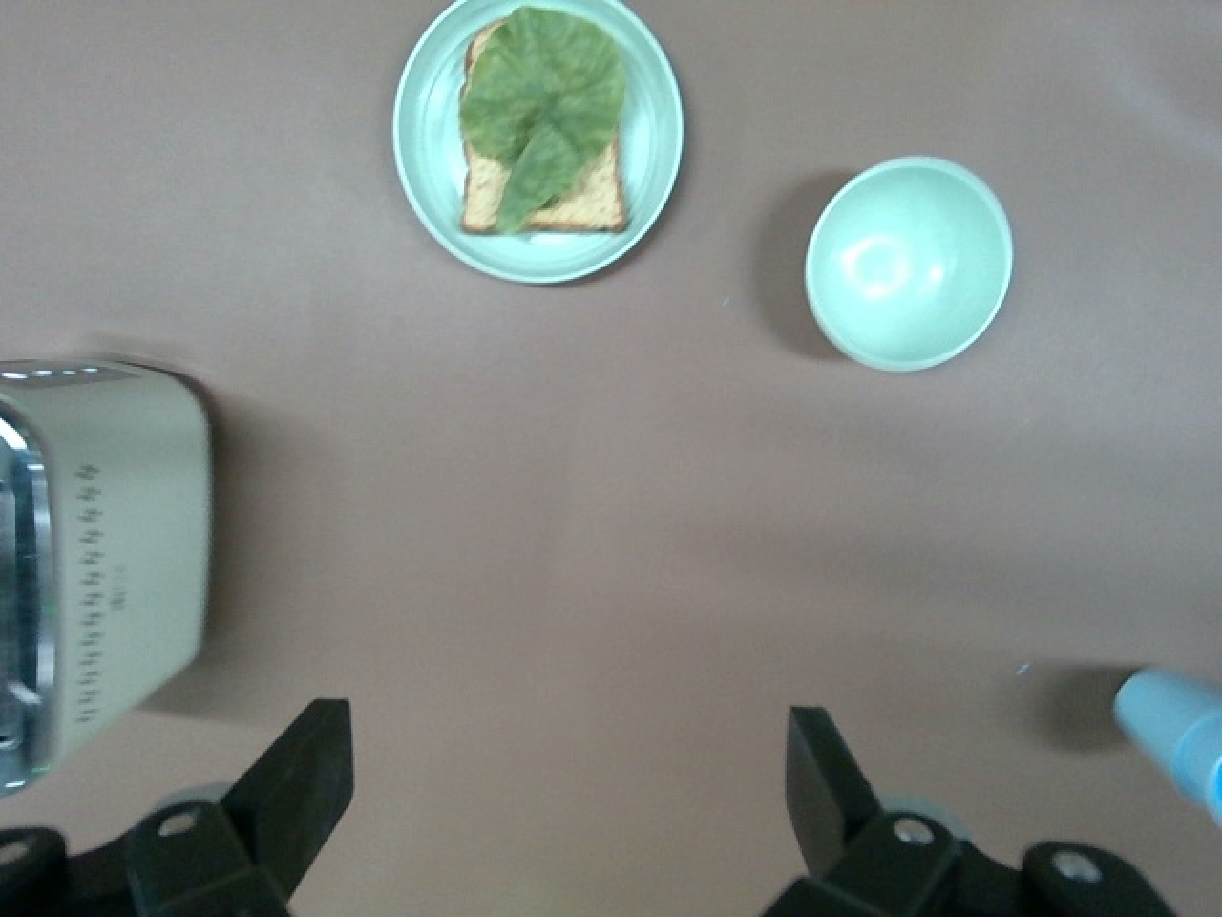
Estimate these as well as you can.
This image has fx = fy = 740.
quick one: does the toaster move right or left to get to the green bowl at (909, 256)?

right

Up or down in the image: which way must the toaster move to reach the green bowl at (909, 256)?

up

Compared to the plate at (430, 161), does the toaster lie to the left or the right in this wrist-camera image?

left

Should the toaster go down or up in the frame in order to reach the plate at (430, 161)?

up

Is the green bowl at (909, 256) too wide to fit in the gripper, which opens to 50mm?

yes

